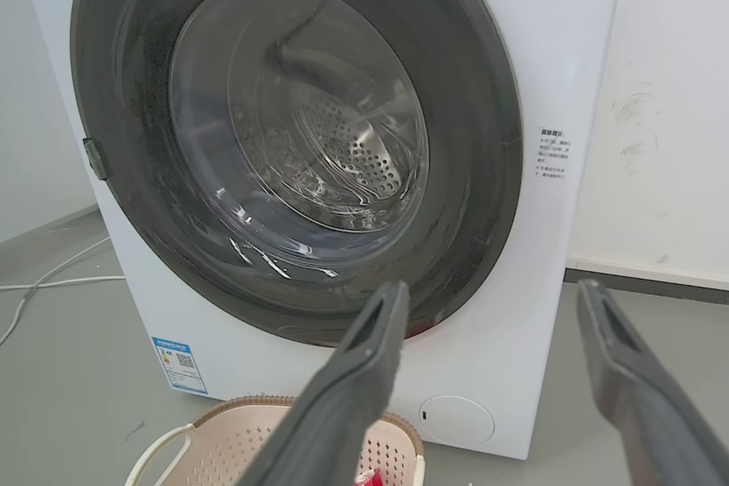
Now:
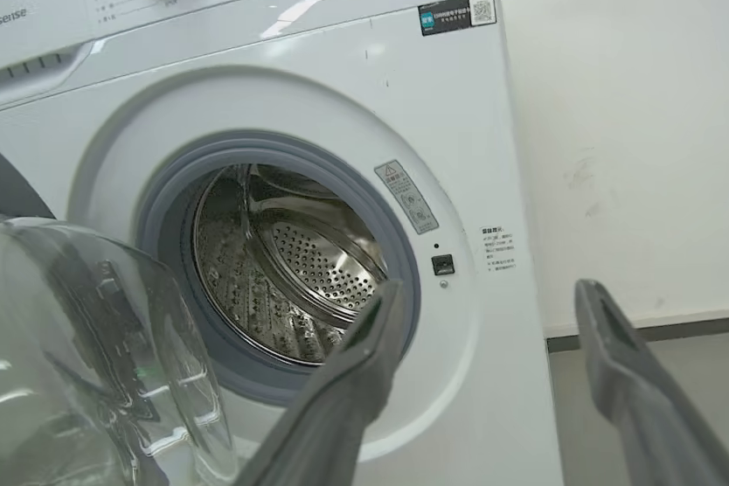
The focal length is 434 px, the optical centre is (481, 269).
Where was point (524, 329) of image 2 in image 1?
[552, 247]
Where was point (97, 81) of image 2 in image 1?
out of view
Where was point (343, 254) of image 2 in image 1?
[369, 129]
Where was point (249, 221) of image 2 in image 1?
[279, 67]
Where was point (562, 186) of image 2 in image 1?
[607, 116]
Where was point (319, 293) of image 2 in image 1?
[335, 162]
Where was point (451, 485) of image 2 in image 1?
[437, 371]
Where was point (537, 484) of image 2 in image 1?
[516, 389]
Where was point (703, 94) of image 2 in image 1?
out of view
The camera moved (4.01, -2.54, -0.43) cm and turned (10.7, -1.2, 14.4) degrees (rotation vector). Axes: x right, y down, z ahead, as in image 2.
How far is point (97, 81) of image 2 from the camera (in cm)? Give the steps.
Match in image 1: out of view, so can't triangulate
Estimated depth ≈ 41.7 cm
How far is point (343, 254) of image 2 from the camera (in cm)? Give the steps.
Match in image 1: (369, 129)
Lens distortion: small
Without the rotation = (369, 129) rotated by (-10.7, 1.2, -14.4) degrees = (362, 243)
Disparity in x = 362 - 343 = 19 px
Pixels from centre = 362 - 481 = -119 px
Depth = (focal length · move right - pixels from centre · move ahead) / disparity = (434 · 4.01 - (-119) · (-0.43)) / 19 = (1740.34 - 51.17) / 19 = 1689.17 / 19 = 88.9 cm
